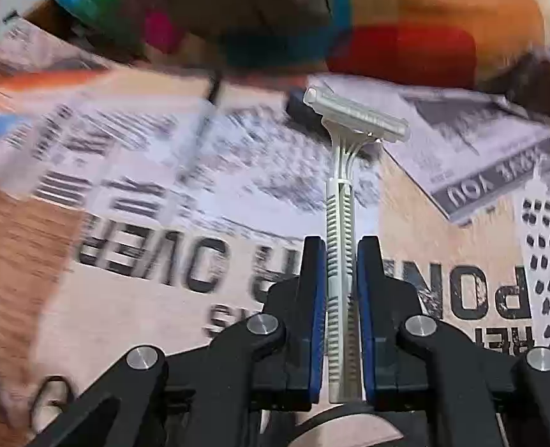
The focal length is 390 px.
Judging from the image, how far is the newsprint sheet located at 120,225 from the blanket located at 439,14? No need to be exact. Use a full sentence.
The vector from the newsprint sheet located at 120,225 to the blanket located at 439,14 has a length of 39 centimetres.
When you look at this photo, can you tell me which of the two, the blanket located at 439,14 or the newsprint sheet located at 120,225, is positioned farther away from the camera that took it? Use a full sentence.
Between the blanket located at 439,14 and the newsprint sheet located at 120,225, the greater distance from the camera belongs to the blanket.
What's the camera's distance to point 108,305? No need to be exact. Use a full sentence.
Seen from the camera, point 108,305 lies at a depth of 25 centimetres.
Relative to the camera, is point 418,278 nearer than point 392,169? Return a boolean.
True
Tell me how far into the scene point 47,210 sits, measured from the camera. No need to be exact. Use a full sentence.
Seen from the camera, point 47,210 lies at a depth of 29 centimetres.
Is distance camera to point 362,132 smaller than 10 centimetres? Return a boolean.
False
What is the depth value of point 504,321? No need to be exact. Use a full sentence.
Point 504,321 is at a depth of 22 centimetres.
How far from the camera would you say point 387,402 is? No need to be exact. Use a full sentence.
Along the camera's viewing axis, point 387,402 is 7 centimetres out.
